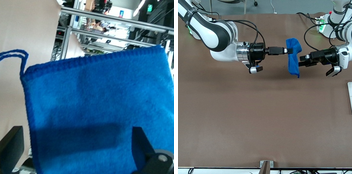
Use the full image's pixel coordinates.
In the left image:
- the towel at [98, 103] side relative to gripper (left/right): Right
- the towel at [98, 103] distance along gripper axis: 0.7 cm
